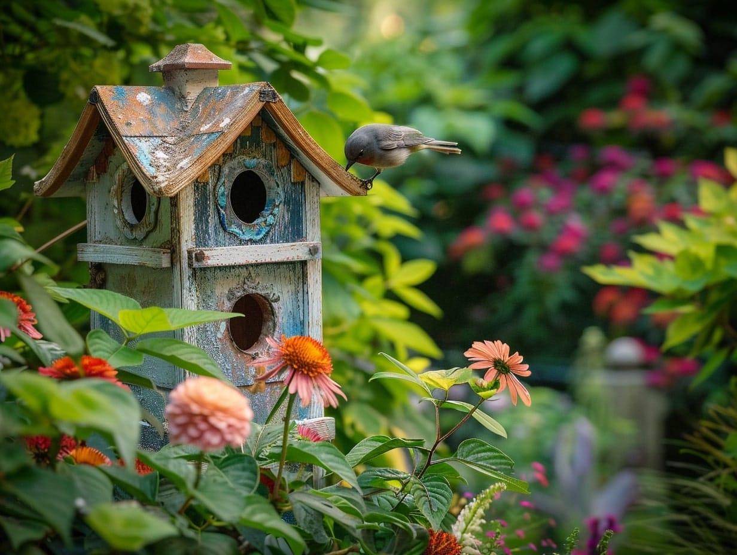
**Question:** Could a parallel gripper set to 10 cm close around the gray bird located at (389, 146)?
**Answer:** yes

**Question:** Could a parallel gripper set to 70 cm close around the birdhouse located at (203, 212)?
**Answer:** yes

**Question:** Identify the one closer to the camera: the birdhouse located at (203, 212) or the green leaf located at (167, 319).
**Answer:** the green leaf

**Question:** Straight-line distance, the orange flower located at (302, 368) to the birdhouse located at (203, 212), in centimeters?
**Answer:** 24.7 cm

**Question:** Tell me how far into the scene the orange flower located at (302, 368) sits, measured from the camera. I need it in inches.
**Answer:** 39.4 in

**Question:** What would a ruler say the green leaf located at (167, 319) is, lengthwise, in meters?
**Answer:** 0.107 m

